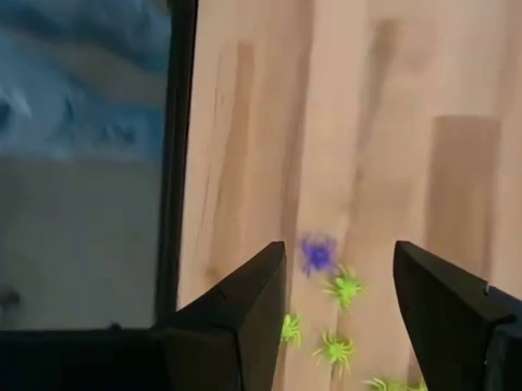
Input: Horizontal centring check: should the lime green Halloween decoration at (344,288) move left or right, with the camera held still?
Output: left
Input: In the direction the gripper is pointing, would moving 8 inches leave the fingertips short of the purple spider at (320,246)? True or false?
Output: false
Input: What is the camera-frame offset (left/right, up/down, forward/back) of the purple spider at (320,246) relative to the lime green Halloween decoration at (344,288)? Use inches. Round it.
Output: 1 inch left / 1 inch up / 0 inches forward
